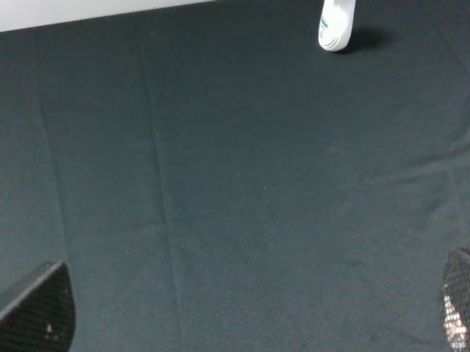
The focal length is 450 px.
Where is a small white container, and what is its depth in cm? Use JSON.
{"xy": [337, 26], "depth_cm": 56.6}
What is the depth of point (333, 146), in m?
0.528
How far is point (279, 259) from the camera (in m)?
0.454
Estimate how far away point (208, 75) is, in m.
0.593
